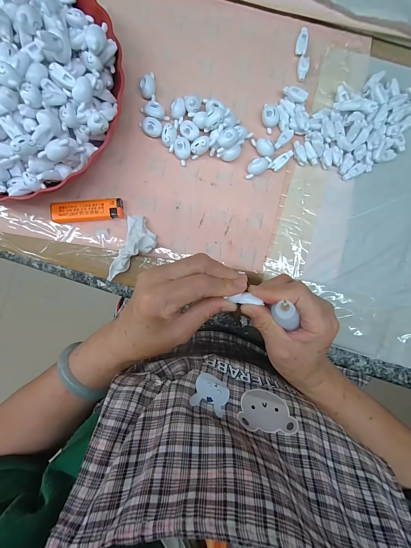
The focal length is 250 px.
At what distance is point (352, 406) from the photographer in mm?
261

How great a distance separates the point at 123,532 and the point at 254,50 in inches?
17.82

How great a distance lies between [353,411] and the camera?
0.859ft

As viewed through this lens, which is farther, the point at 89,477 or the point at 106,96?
the point at 106,96

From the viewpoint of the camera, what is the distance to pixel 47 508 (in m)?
0.150

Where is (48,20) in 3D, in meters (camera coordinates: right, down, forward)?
(-0.145, -0.235, 0.232)

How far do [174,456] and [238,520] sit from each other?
0.051 metres

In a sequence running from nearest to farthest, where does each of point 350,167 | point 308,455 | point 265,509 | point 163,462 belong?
point 265,509 → point 163,462 → point 308,455 → point 350,167

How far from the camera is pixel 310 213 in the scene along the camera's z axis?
30.5 cm

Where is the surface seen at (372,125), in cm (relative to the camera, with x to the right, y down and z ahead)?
(19.1, -17.0, 28.7)

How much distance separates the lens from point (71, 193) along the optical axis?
299 millimetres

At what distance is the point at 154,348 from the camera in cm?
22.2

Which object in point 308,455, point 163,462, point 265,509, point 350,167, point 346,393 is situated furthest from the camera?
point 350,167

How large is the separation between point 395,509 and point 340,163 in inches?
12.87

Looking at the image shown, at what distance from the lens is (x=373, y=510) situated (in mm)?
173

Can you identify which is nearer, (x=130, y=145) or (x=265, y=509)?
(x=265, y=509)

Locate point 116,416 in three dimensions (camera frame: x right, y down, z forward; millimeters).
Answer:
(-67, 108, 189)

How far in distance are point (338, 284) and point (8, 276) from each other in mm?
1253

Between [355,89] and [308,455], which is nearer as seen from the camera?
[308,455]

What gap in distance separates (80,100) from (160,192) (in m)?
0.115

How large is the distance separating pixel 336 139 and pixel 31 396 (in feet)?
1.419

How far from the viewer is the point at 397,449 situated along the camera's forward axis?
26.8 centimetres

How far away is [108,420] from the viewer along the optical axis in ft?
0.613
